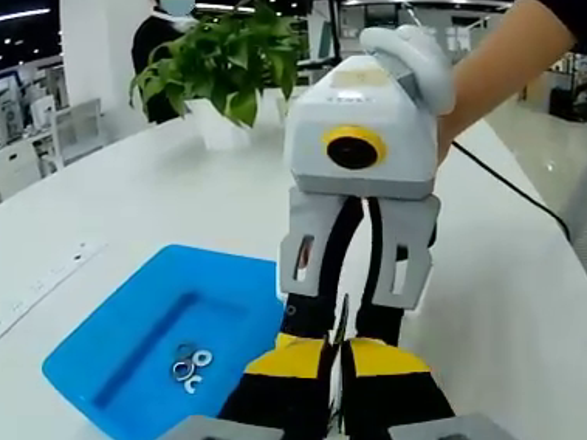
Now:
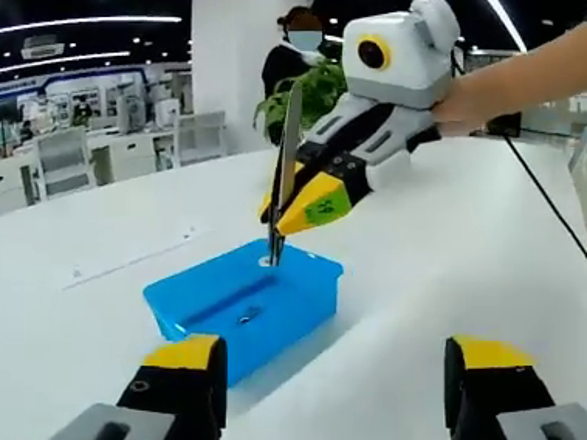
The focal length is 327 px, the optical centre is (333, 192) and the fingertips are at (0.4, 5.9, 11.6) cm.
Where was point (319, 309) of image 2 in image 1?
[265, 328]
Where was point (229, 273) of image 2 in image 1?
[138, 305]
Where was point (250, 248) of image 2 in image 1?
[155, 263]
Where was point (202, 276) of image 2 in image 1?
[103, 320]
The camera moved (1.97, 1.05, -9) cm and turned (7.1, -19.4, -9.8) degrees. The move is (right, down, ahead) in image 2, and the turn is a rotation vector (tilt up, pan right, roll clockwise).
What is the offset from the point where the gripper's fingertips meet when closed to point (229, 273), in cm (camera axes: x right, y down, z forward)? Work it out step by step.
Same point in image 1: (138, 305)
Lens distortion: too large to triangulate
Depth ≈ 34.0 cm
Right of the camera ≈ -11.3 cm
Down from the camera ≈ 8.9 cm
Offset = (right, down, depth) − fingertips = (-11.3, 8.9, 34.0) − (0.4, 5.9, 11.6) = (-11.7, 3.0, 22.4) cm
If I closed now, would that point be between the fingertips? no
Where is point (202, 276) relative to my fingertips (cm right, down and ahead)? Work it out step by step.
Same point in image 1: (103, 320)
Lens distortion: too large to triangulate
Depth ≈ 31.3 cm
Right of the camera ≈ -13.6 cm
Down from the camera ≈ 8.7 cm
Offset = (right, down, depth) − fingertips = (-13.6, 8.7, 31.3) − (0.4, 5.9, 11.6) = (-14.0, 2.8, 19.7) cm
If I closed now, would that point be between the fingertips? no
